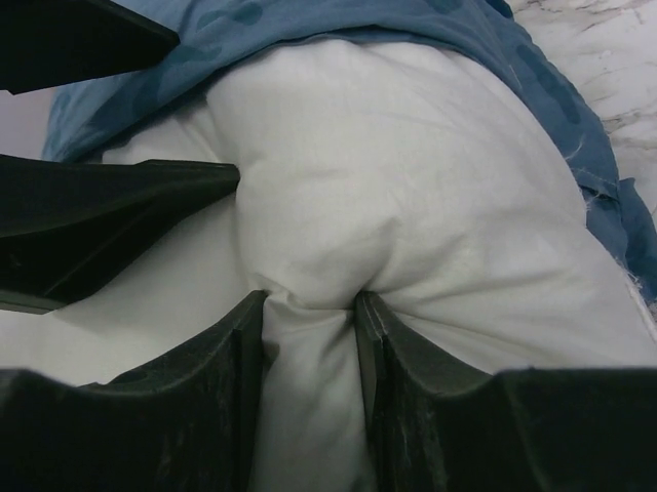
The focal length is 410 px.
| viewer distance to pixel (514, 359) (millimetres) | 127 |
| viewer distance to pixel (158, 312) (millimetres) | 154 |
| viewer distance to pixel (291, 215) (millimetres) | 137 |
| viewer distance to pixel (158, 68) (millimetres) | 167 |
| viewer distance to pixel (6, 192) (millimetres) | 96 |
